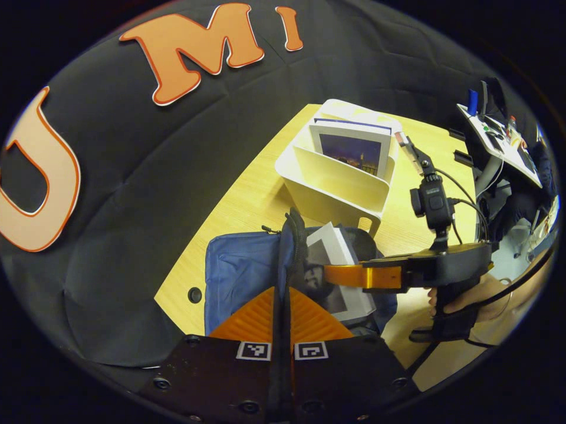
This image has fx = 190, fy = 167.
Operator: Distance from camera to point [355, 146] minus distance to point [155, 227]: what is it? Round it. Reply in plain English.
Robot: -2 inches.
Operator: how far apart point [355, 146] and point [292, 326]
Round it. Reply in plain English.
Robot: Close to 14 inches.
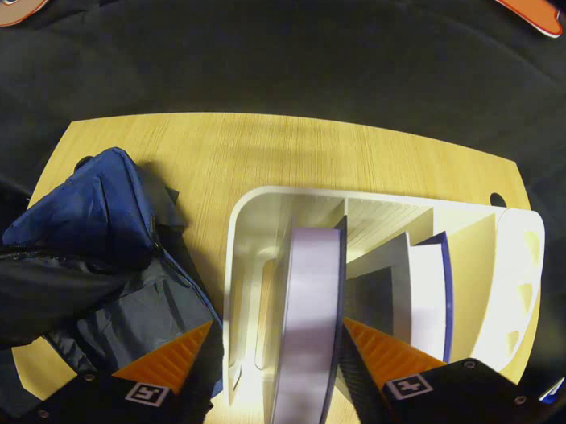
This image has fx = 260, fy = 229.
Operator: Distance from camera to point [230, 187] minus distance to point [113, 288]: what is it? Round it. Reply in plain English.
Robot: 5 inches.
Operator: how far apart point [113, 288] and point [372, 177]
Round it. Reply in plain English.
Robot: Close to 17 inches.
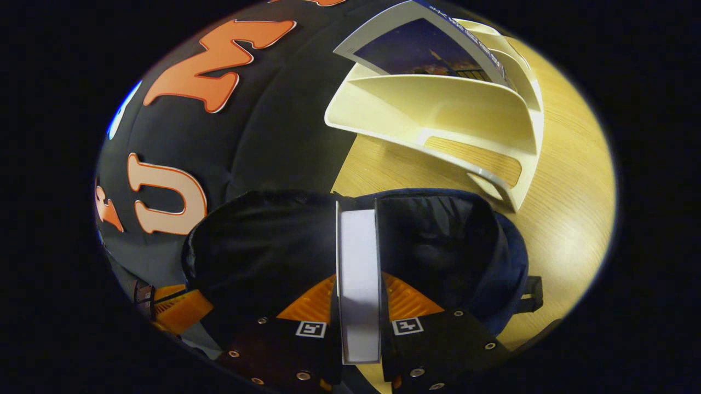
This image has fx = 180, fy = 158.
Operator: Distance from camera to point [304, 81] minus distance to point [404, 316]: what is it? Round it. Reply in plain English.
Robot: 9 inches.
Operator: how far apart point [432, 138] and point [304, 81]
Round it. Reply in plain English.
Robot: Close to 13 inches.
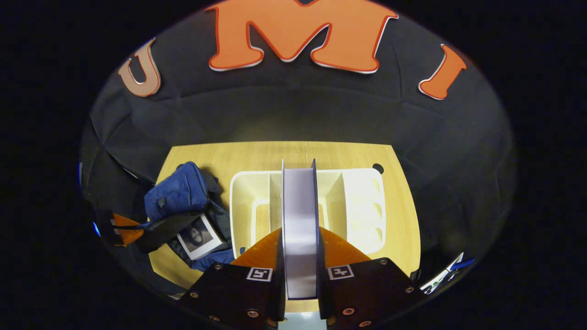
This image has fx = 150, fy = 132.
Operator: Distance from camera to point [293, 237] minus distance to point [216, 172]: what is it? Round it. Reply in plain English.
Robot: -15 inches.
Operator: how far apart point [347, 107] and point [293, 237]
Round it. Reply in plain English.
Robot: Close to 16 inches.
